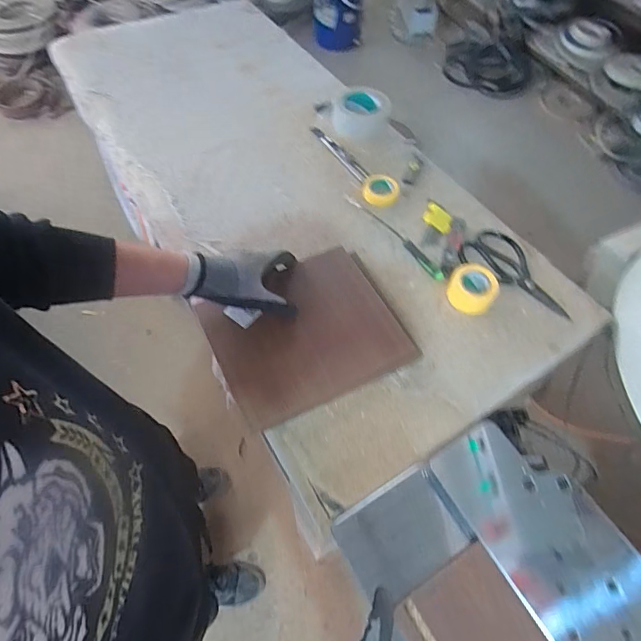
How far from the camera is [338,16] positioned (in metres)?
2.280

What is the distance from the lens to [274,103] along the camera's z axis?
913 millimetres

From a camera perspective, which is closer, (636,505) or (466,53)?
(636,505)

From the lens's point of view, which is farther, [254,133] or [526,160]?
[526,160]

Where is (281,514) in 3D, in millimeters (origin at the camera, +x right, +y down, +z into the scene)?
(-123, 608, 1377)

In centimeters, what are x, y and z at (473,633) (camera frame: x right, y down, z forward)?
(15.2, 30.9, 43.2)

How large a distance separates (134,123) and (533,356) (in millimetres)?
854

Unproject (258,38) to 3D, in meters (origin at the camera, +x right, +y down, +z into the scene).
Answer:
(-0.150, -0.683, 1.029)

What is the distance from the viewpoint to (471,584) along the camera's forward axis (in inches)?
17.77

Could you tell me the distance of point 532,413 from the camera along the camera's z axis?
1.482 m

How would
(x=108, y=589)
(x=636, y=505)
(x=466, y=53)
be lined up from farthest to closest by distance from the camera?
(x=466, y=53) > (x=636, y=505) > (x=108, y=589)

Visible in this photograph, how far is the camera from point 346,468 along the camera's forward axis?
20.61 inches

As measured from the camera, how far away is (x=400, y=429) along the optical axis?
0.544 metres

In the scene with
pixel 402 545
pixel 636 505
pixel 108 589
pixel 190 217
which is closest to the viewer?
pixel 108 589

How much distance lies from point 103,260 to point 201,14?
3.242 feet

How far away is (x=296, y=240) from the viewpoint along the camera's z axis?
70.7cm

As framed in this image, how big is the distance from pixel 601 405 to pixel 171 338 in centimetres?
151.4

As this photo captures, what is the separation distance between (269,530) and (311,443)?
959mm

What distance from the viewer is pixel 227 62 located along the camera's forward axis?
97.2cm

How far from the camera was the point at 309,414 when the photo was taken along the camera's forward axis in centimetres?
55.9

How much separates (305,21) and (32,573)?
9.341 ft

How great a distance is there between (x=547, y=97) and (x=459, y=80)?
1.572ft

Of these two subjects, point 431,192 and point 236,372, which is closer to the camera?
point 236,372
